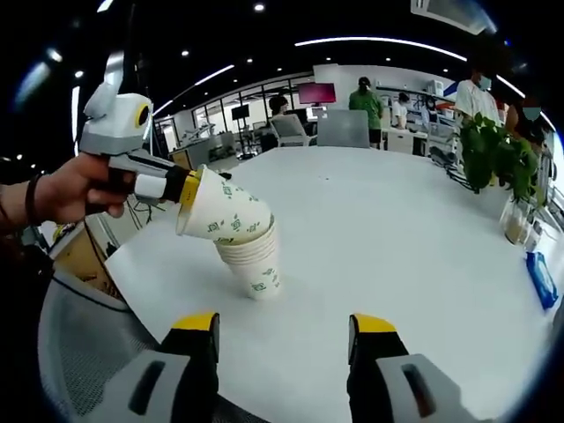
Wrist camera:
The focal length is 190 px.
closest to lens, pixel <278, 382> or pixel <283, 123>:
pixel <278, 382>
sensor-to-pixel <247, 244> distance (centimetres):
19
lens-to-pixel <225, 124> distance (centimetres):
524
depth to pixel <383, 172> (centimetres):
60
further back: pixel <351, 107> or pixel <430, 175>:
pixel <351, 107>
